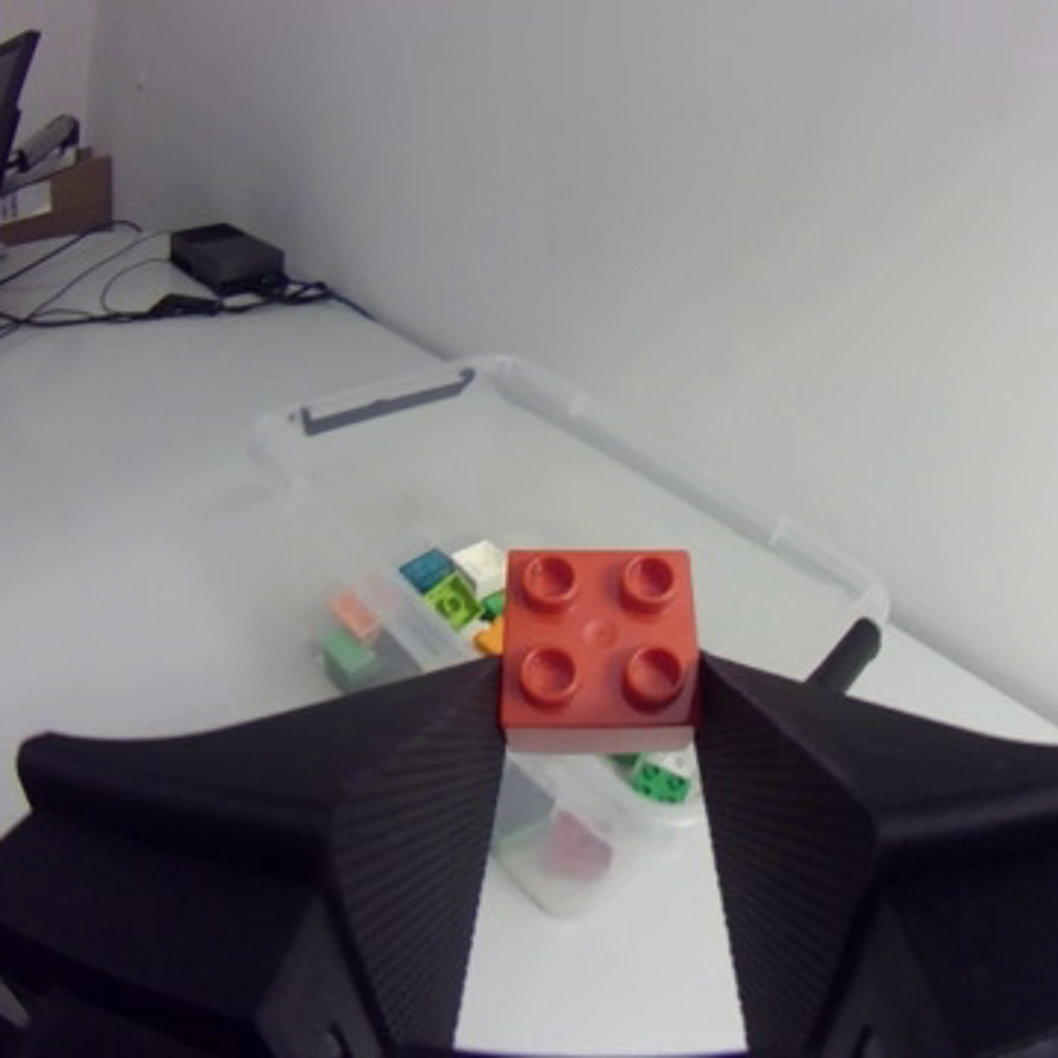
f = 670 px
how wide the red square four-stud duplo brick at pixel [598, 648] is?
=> 3.0 centimeters
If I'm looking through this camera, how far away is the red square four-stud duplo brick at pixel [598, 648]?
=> 10.1 centimeters
